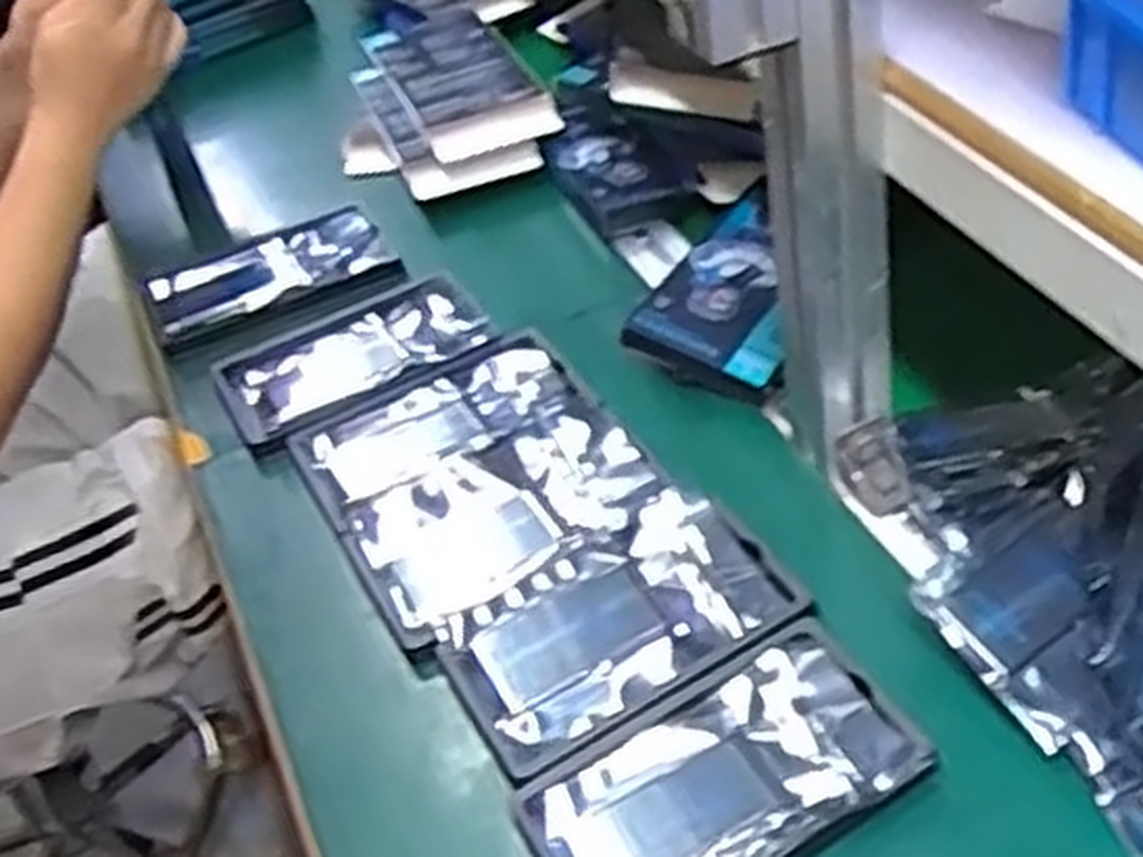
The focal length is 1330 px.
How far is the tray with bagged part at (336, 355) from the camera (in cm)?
81.6
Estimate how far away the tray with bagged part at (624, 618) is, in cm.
63.4
